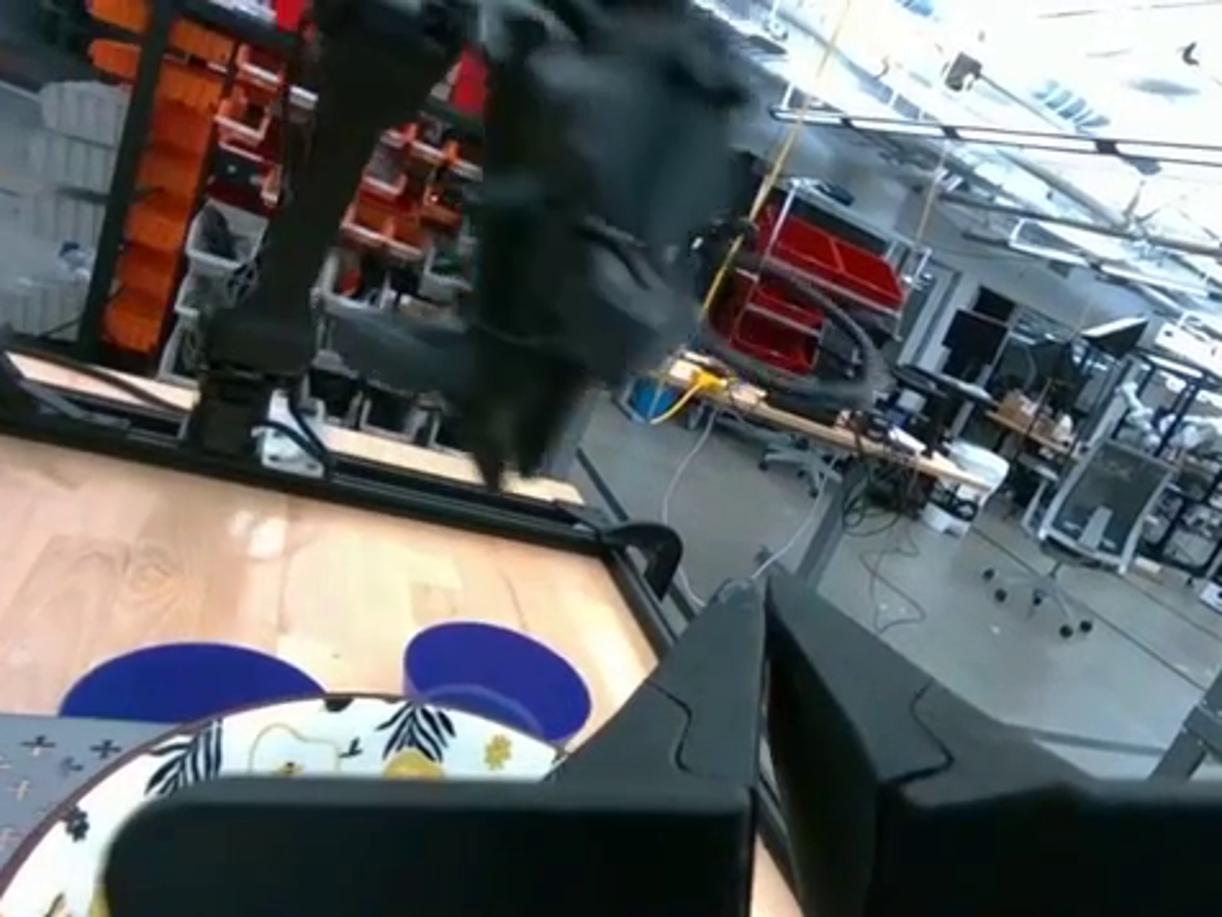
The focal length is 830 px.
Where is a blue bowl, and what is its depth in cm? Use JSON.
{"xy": [481, 669], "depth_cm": 54.9}
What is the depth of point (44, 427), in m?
0.63
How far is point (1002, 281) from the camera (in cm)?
541.9
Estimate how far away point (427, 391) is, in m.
0.33
